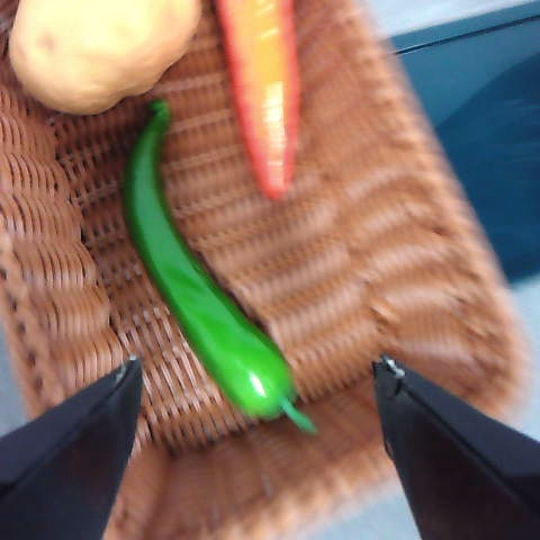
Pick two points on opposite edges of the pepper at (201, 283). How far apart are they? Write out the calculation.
Actual size ≈ 14.7 cm
Opposite edges: (136, 143), (263, 418)
Apparent size = √((263 - 136)² + (418 - 143)²) = 303 px
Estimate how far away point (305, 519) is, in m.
0.190
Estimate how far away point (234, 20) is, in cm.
26.2
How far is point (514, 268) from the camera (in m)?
0.296
